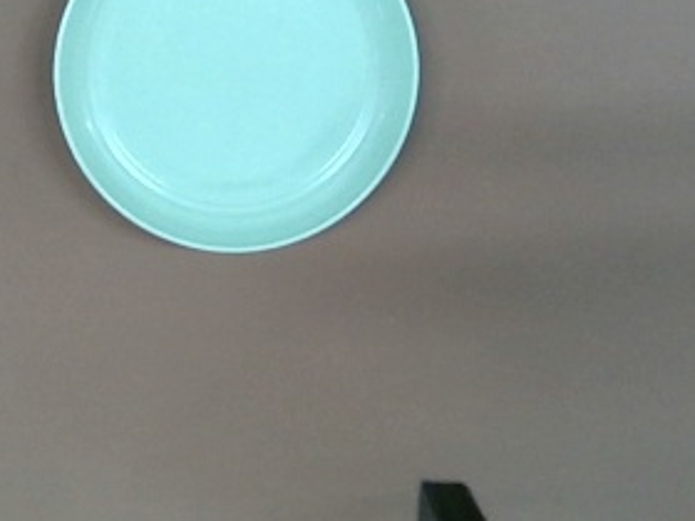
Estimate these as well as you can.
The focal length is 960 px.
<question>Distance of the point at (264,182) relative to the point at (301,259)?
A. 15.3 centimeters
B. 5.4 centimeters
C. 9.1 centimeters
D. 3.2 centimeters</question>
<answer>B</answer>
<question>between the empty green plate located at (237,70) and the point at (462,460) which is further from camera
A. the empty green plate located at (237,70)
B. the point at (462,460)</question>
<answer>B</answer>
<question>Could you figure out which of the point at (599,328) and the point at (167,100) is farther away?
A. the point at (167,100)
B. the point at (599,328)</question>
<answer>B</answer>
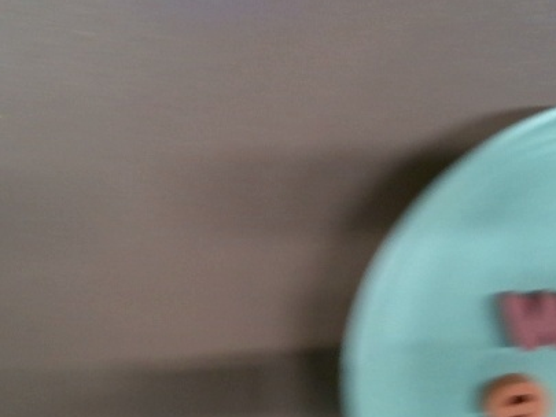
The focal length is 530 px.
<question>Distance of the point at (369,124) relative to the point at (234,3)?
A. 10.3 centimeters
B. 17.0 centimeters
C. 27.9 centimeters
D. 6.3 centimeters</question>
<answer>D</answer>
